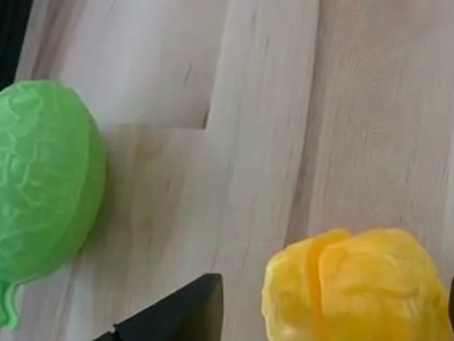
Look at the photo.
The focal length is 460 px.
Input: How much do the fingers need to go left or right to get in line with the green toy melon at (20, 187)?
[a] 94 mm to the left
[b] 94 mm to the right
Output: [a]
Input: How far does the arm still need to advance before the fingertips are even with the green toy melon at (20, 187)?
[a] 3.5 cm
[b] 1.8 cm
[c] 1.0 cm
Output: [a]
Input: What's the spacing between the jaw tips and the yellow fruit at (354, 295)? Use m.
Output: 0.004 m
